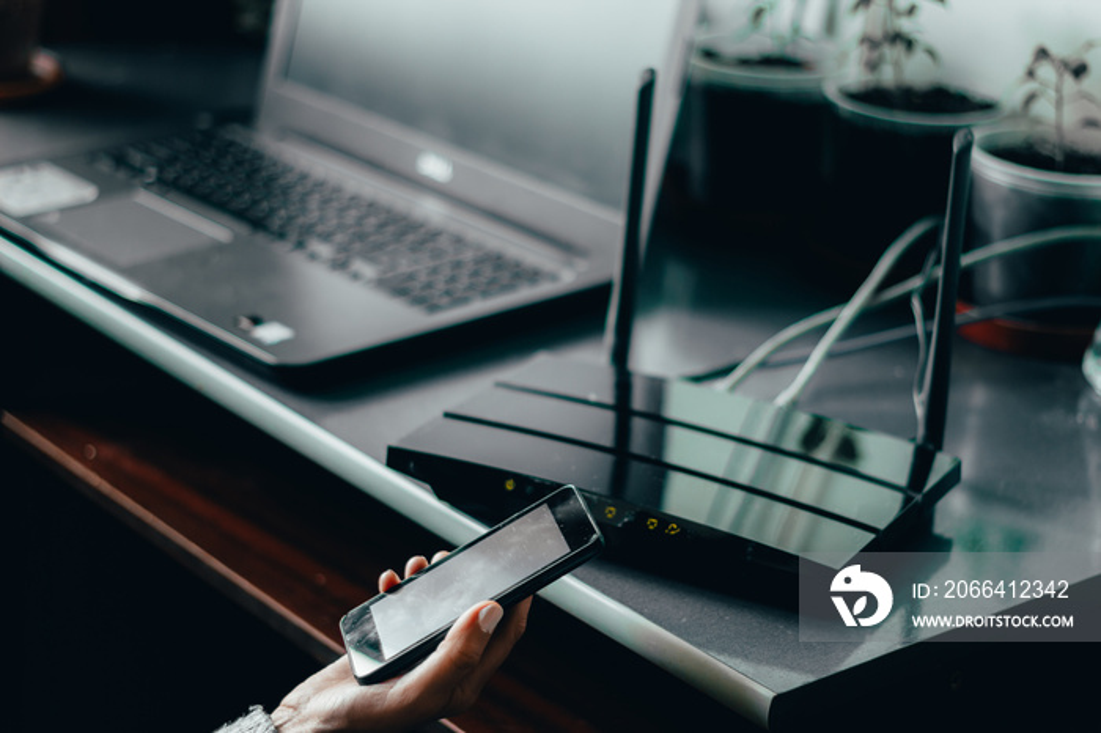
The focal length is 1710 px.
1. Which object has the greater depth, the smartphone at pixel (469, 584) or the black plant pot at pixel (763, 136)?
black plant pot
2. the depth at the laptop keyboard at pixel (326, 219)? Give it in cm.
103.0
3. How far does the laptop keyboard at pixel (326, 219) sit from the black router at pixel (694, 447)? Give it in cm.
35.3
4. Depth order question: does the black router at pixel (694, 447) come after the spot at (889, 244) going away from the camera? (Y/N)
N
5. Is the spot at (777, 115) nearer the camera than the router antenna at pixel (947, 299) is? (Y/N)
N
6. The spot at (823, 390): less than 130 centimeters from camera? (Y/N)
Y
